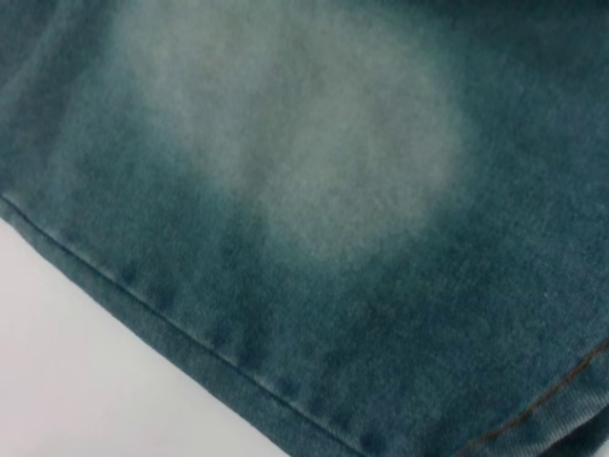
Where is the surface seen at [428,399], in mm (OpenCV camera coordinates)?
(41, 59, 203)

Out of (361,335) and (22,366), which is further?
(22,366)

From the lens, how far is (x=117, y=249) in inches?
10.23

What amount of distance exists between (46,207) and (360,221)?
15.7 centimetres

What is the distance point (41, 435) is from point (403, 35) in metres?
0.23

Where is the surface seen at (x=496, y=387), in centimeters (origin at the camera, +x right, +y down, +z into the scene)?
(6.3, 5.3, 19.6)

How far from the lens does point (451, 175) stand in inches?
8.48

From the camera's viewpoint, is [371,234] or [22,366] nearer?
[371,234]

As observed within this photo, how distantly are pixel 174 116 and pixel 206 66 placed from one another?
0.089 ft

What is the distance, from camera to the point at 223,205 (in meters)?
0.24

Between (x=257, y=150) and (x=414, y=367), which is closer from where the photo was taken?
(x=414, y=367)

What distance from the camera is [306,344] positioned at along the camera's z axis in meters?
0.22

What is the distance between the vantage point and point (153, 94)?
0.886 ft

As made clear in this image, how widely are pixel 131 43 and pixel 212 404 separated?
17.3cm

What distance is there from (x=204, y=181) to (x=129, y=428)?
10.7 cm

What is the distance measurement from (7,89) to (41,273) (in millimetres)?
102

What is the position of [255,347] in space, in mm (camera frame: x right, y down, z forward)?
(-22, 46, 228)

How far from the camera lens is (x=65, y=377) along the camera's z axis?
25.5 centimetres

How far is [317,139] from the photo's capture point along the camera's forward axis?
0.774 feet

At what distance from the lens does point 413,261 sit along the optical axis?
0.706 feet

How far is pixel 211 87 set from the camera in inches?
10.19
